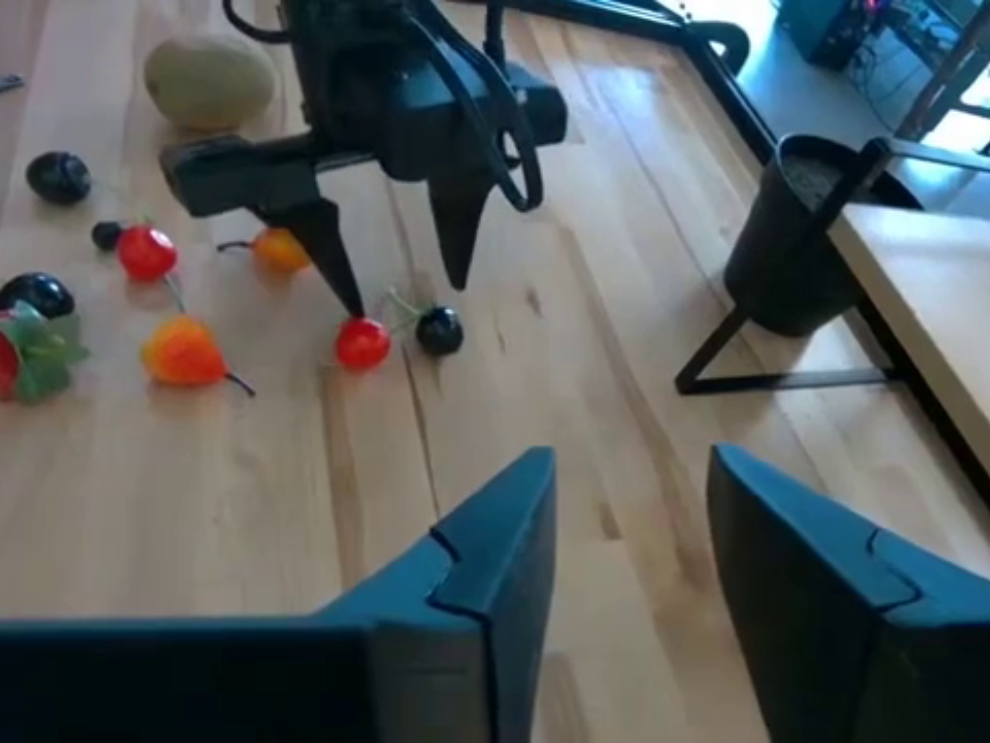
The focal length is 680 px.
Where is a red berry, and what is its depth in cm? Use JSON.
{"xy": [364, 343], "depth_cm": 32.1}
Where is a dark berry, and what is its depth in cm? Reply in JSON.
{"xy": [56, 172], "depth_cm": 31.6}
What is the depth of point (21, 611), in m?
0.226
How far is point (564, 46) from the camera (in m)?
0.622
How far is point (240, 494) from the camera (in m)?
0.275
